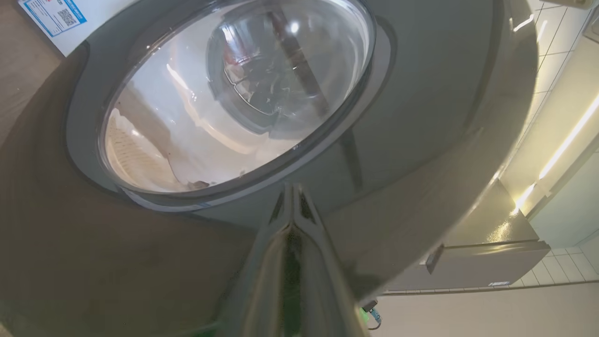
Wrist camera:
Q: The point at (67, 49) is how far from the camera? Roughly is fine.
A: 46 centimetres
